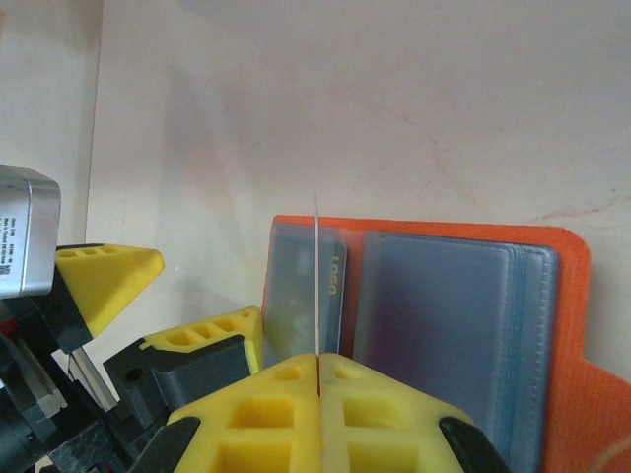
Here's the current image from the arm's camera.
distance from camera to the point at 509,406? Approx. 0.103 metres
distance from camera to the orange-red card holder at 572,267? Approx. 0.099 metres
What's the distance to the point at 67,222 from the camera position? Approx. 0.611 metres
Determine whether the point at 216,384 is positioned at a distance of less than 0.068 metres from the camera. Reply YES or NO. NO
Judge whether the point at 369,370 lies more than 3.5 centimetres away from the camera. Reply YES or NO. YES
